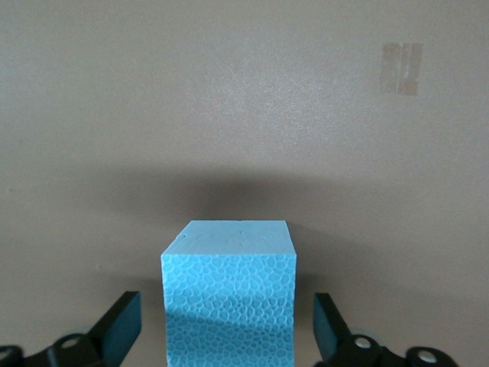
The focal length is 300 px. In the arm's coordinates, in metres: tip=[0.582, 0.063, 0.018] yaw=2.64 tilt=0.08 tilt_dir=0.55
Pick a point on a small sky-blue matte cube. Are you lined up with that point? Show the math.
Small sky-blue matte cube: pixel (229, 294)
Spot straight below the gripper: (228, 298)
Gap right in the picture ≈ 0.004 m
Gap up in the picture ≈ 0.023 m
Picture right, in the arm's axes = (cos(yaw), sin(yaw)) = (cos(2.64), sin(2.64)) = (-0.877, 0.481)
Picture up, in the arm's axes = (-sin(yaw), cos(yaw)) = (-0.481, -0.877)
Move = gap right × picture right + gap up × picture up = 0.004 × (-0.877, 0.481) + 0.023 × (-0.481, -0.877) = (-0.015, -0.018) m
New position = tip + move = (0.582, 0.063) + (-0.015, -0.018) = (0.567, 0.045) m
Distance to move = √((-0.015)² + (-0.018)²) = 0.023 m
Lined up (within 0.02 m)? 0.023 ≥ 0.02, so no
